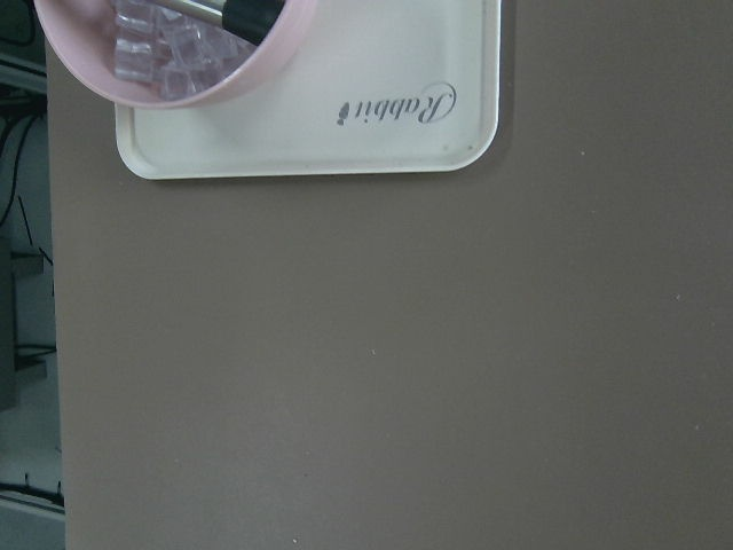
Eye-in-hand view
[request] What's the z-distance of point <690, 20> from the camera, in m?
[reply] I'd estimate 0.324 metres.
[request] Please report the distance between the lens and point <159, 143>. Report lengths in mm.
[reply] Maybe 434 millimetres.
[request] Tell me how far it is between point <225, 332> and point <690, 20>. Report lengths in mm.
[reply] 393 millimetres or so.
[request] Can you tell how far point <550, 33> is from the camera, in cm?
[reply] It's roughly 34.7 centimetres from the lens.
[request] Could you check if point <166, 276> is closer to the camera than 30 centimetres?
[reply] no
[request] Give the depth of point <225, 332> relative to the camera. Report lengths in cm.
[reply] Roughly 44.1 centimetres.
